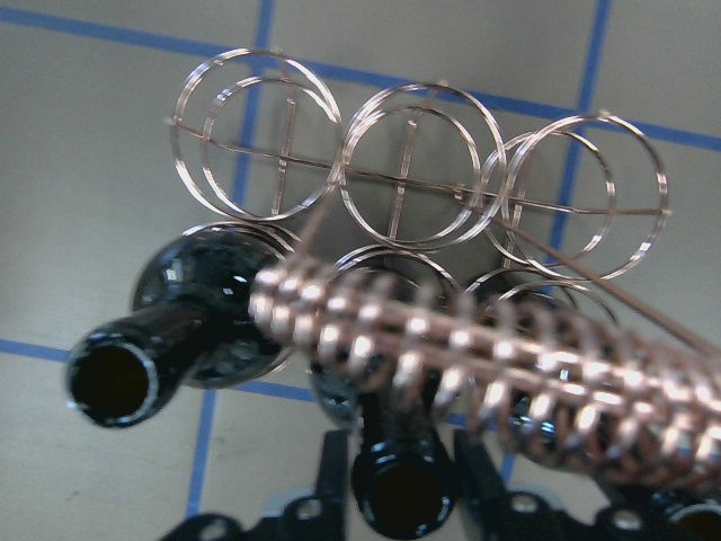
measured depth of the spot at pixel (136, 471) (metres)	0.41
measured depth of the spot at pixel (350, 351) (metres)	0.08
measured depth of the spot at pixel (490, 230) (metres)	0.39
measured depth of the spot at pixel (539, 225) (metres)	0.39
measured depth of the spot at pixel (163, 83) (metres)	0.37
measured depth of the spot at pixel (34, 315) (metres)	0.39
